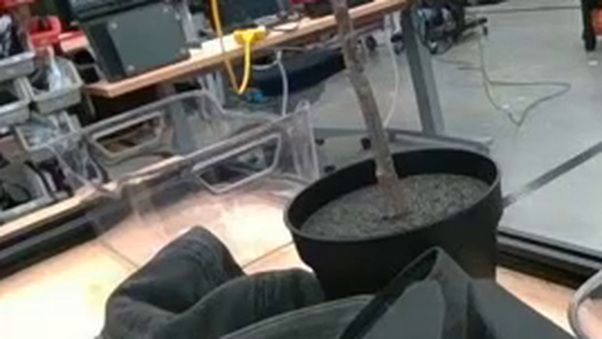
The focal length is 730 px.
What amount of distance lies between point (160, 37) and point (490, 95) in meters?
2.097

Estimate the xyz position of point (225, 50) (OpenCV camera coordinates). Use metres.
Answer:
(-0.265, -0.435, 2.718)

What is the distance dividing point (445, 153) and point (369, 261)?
10.9cm

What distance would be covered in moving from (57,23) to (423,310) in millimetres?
2674

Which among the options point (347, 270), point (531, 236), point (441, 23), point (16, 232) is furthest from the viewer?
point (441, 23)

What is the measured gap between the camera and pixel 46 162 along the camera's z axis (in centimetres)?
257.9

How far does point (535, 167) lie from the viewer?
289.3 cm

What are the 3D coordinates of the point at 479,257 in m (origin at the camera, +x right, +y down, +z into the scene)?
(0.095, 0.046, 0.373)

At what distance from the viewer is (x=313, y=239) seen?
374mm

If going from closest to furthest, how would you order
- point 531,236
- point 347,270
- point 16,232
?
point 347,270
point 531,236
point 16,232

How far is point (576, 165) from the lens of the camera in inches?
110.43

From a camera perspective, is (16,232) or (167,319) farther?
(16,232)

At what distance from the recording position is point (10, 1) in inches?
97.18

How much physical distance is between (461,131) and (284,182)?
2954 mm

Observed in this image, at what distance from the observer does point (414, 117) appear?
393.5cm

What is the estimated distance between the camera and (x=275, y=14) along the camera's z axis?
3.410 m

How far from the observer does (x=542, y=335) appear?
0.080 meters

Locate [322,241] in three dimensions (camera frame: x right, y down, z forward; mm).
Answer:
(12, 37, 371)

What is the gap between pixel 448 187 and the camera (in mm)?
411

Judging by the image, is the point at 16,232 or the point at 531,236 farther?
the point at 16,232

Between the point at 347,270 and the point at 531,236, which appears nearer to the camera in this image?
the point at 347,270

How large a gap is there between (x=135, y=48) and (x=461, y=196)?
240.7cm

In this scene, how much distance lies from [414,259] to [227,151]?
528mm
